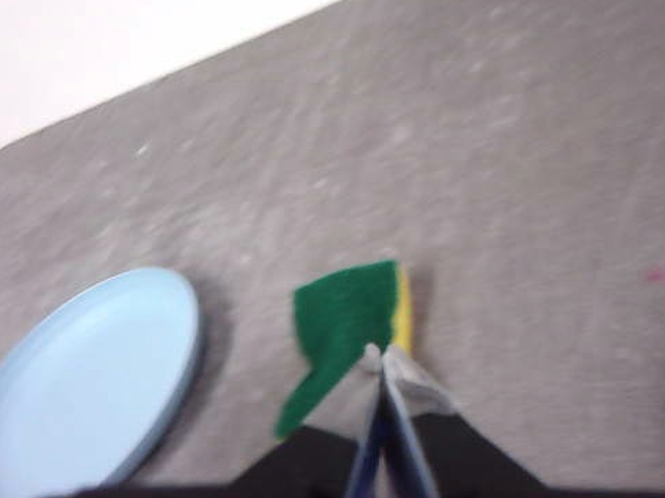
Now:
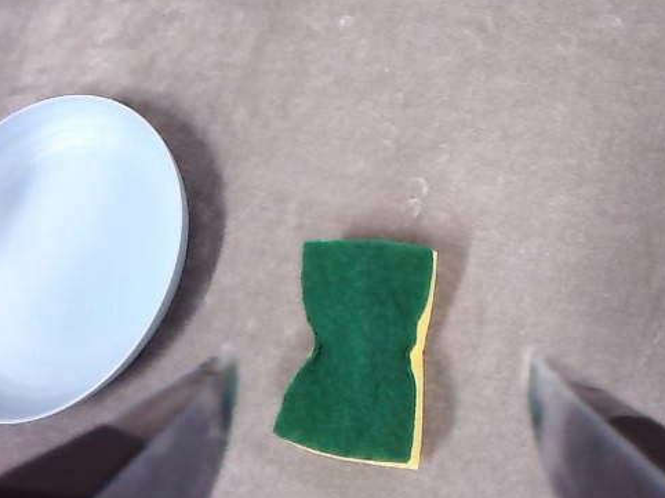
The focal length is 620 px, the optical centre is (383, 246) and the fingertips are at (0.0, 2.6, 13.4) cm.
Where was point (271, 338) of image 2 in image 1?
[272, 398]
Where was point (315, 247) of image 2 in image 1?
[302, 290]
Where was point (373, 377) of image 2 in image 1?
[356, 360]
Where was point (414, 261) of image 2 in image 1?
[383, 271]
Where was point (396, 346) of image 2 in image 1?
[376, 335]
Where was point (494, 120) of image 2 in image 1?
[436, 197]
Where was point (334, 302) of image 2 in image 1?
[319, 316]
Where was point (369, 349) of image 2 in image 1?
[352, 339]
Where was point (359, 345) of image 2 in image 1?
[341, 337]
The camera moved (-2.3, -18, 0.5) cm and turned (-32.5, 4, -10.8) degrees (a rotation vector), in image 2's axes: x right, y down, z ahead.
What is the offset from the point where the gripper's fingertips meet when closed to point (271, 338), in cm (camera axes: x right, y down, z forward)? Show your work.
In image 1: (272, 398)
Lens distortion: small
With the camera's turn undone = (272, 398) rotated by (32.5, -4, 10.8) degrees = (228, 7)
Shift in y = 7 - 338 = -331 px
Pixels from centre = 7 - 246 = -239 px
Depth = (focal length * move down - pixels from centre * move ahead) / shift = (620 * (-18) - (-239) * 0.5) / (-331) = (-11160 - (-119.5)) / (-331) = -11040.5 / (-331) = 33.4 cm
Right of the camera = (x - centre x) * depth / focal length = (271 - 383) * 33.4 / 620 = -6.0 cm
Down from the camera = (y - centre y) * depth / focal length = (338 - 246) * 33.4 / 620 = 5.0 cm
From the fingertips = (right, down, depth) - fingertips = (-6.0, 5.0, 33.4) - (0.0, 2.6, 13.4) = (-6.0, 2.4, 20.0) cm
Would closing now pinch that exact spot? no
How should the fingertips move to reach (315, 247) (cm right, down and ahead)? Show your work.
In image 1: (302, 290)
Lens distortion: small
With the camera's turn undone = (302, 290) rotated by (32.5, -4, 10.8) degrees = (271, -114)
Shift in y = -114 - 247 = -361 px
Pixels from centre = -114 - 246 = -360 px
Depth = (focal length * move down - pixels from centre * move ahead) / shift = (620 * (-18) - (-360) * 0.5) / (-361) = (-11160 - (-180)) / (-361) = -10980 / (-361) = 30.4 cm
Right of the camera = (x - centre x) * depth / focal length = (315 - 383) * 30.4 / 620 = -3.3 cm
Down from the camera = (y - centre y) * depth / focal length = (247 - 246) * 30.4 / 620 = 0.0 cm
From the fingertips = (right, down, depth) - fingertips = (-3.3, 0.0, 30.4) - (0.0, 2.6, 13.4) = (-3.3, -2.6, 17.0) cm
Would closing now pinch that exact spot? no
